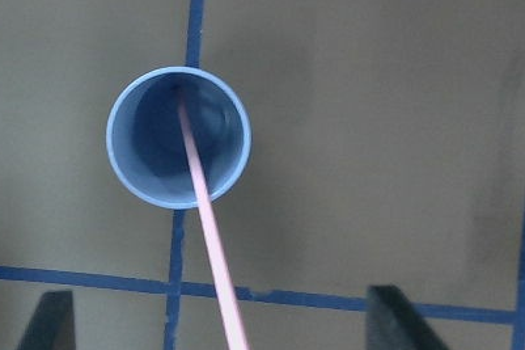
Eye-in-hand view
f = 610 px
### How far off is the pink chopstick at x=232, y=321 from the fingertips in each gripper direction in centimetres?
1.3 cm right / 4.9 cm down / 9.0 cm forward.

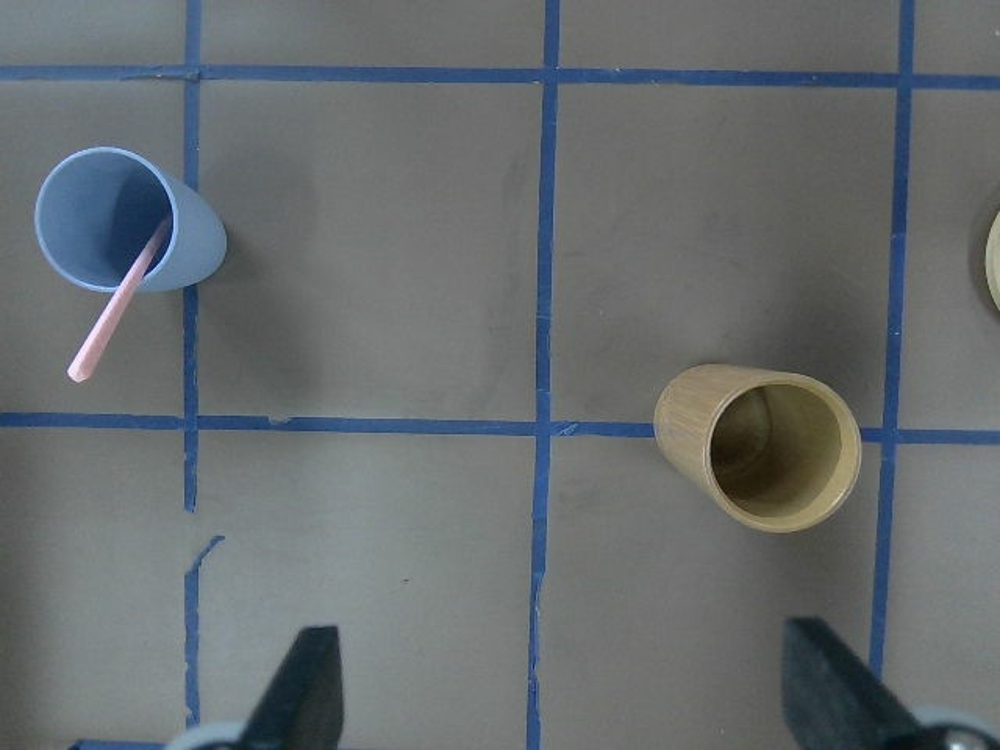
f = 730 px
### How far off is the pink chopstick at x=85, y=363 from the fingertips in each gripper direction in centimetres?
18.9 cm left / 4.6 cm up / 15.1 cm forward.

